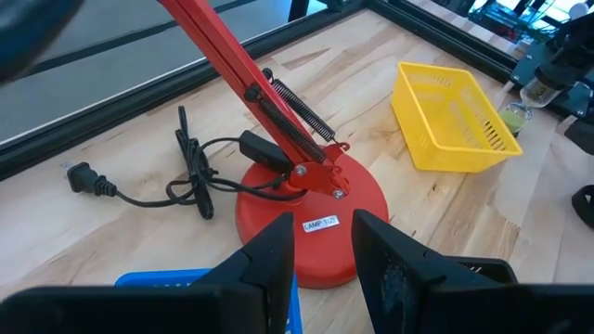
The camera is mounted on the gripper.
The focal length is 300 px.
> Give the horizontal offset in the image from the fingertips to the yellow tray seen at column 449, row 117. (Unit: cm) Count right as positive.
+20.9
> how far forward must the claw go to be level with the yellow tray seen at column 449, row 117
(Unit: cm)
34.2
